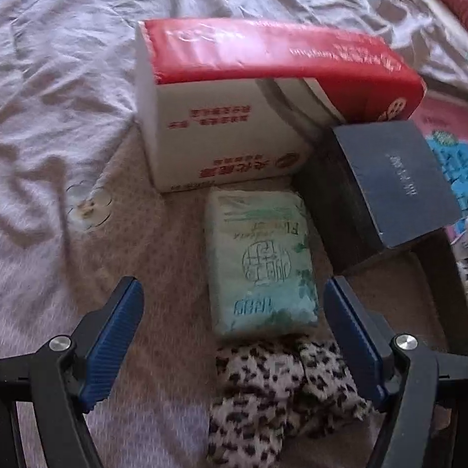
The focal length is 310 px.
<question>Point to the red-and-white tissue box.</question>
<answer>x=239, y=100</answer>
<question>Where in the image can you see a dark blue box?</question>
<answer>x=389, y=180</answer>
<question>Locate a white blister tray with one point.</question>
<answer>no white blister tray in this image</answer>
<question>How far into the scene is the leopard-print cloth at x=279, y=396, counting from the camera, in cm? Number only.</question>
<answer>11.1</answer>
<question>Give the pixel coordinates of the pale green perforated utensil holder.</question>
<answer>pale green perforated utensil holder not found</answer>
